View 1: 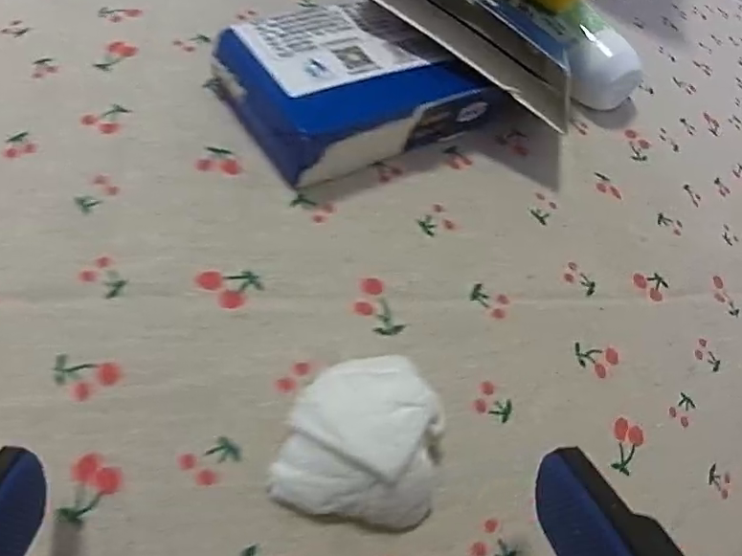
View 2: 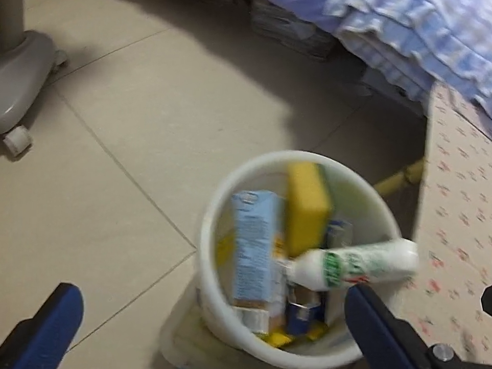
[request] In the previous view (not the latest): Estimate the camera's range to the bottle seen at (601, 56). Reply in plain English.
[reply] Roughly 8.5 inches from the viewpoint.
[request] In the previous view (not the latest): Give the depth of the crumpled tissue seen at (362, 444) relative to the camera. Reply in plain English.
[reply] About 4.8 inches from the camera.
